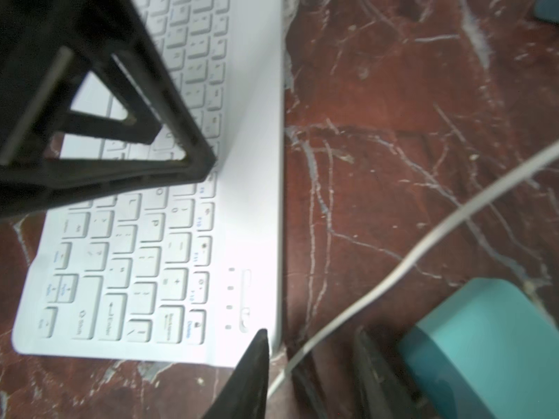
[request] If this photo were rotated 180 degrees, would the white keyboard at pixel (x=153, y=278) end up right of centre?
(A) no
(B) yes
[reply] B
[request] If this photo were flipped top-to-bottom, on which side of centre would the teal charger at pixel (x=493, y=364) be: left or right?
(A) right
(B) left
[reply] A
